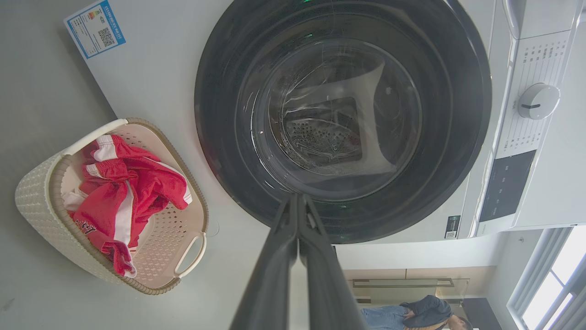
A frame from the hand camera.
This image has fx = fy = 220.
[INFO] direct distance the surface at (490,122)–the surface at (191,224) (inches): 22.0
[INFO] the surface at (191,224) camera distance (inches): 16.3
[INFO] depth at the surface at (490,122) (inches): 14.4
